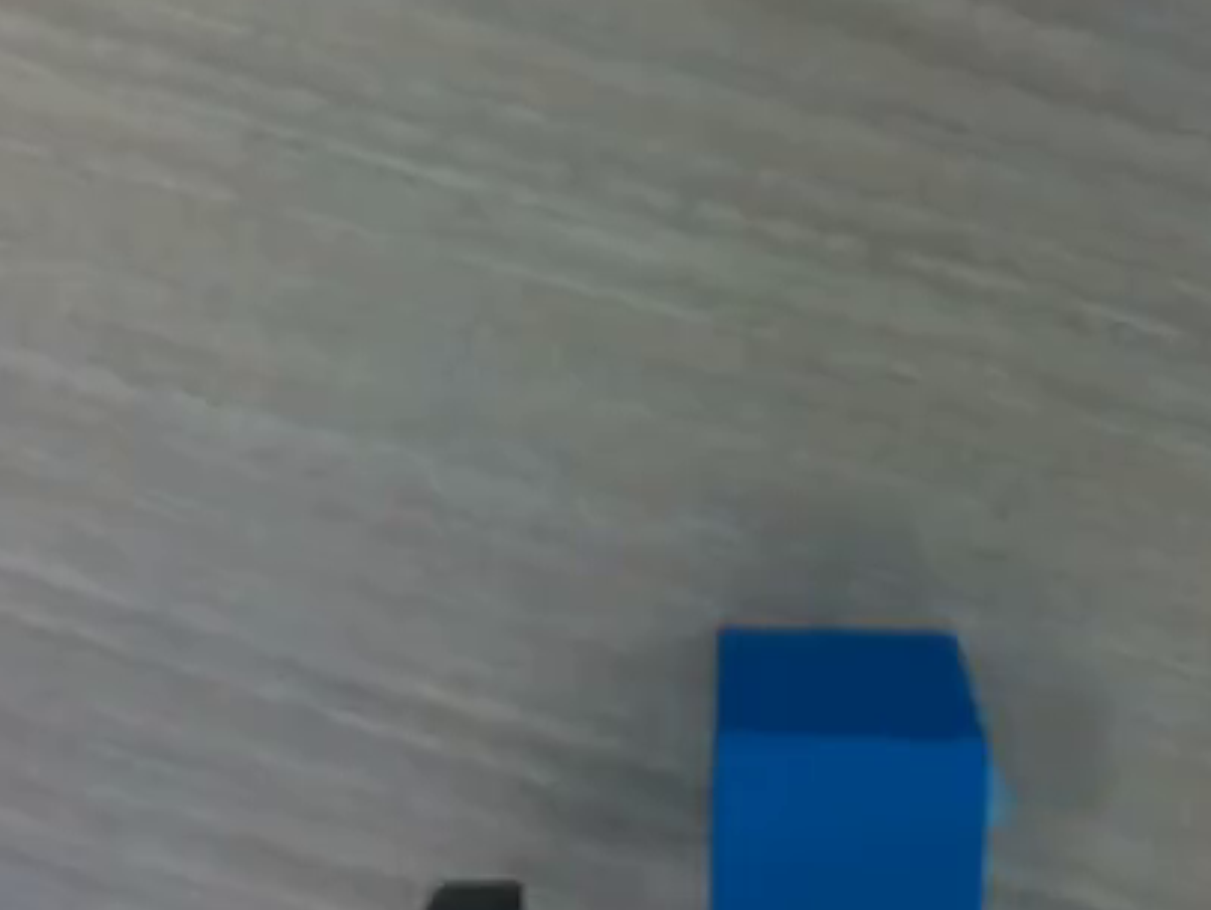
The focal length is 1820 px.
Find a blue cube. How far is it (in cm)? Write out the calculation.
Position in the image: (854, 750)
Opposite edges: (715, 804), (989, 814)
Apparent size = sqrt((989 - 715)^2 + (814 - 804)^2) = 274 px
Physical size ≈ 2.5 cm
Depth = focal length * physical size / apparent size = 1820 * 2.5 / 274 = 16.6 cm
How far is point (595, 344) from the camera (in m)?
0.185
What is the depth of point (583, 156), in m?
0.181
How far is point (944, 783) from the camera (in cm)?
16.7
